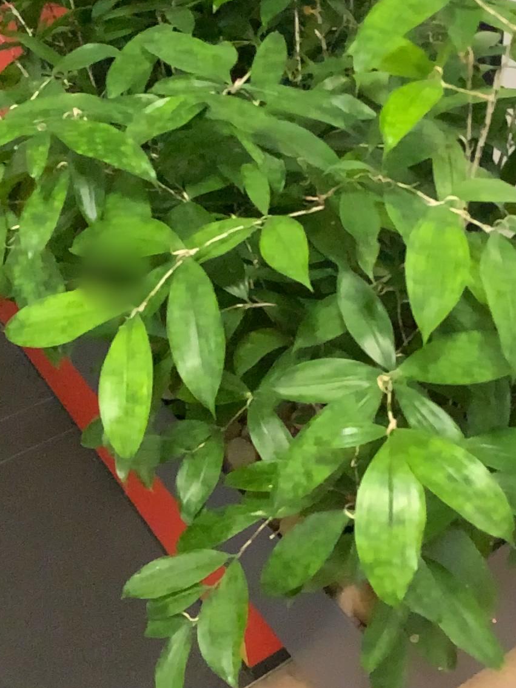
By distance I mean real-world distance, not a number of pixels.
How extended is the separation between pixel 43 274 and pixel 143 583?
31 centimetres

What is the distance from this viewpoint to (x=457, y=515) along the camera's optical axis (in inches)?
23.9

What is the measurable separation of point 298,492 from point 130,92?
1.38 ft

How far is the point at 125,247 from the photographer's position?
786mm

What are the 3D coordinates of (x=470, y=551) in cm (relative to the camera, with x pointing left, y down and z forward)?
(-18, 18, 82)

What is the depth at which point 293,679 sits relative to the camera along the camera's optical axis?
146 cm

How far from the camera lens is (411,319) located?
82cm

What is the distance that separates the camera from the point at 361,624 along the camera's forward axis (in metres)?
0.87

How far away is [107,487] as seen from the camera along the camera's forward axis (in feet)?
5.85

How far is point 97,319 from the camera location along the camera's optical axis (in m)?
0.80

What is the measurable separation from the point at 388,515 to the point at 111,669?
102 centimetres

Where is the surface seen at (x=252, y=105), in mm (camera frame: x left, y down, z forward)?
(4, -197, 797)

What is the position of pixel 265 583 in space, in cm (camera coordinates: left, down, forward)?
(-1, 20, 82)

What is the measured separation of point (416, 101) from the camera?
67cm

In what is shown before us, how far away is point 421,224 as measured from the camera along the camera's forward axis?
0.65 meters
